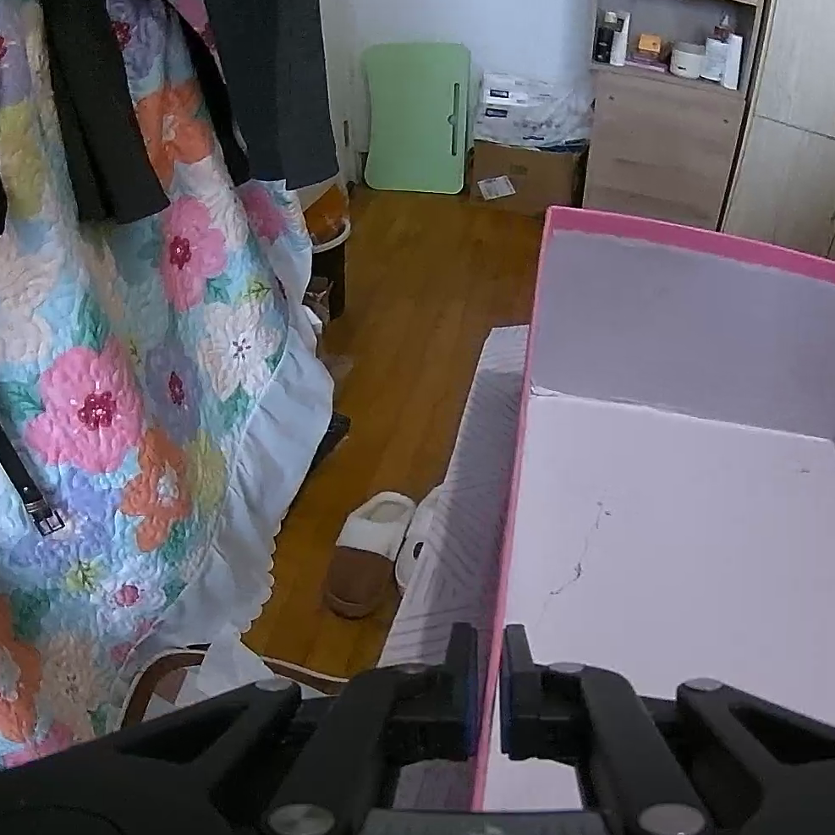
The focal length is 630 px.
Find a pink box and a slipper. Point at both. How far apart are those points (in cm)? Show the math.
Pink box: at (772, 482), depth ≈ 30.8 cm
Slipper: at (369, 543), depth ≈ 112.3 cm
Offset across the image ≈ 36.7 cm
Depth offset = 112.3 − 30.8 = 81.5 cm
Distance = √(offset across the image² + depth offset²) = √(36.7² + 81.5²) = 89.4 cm
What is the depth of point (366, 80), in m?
1.923
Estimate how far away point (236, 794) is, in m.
0.068
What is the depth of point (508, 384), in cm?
35.8
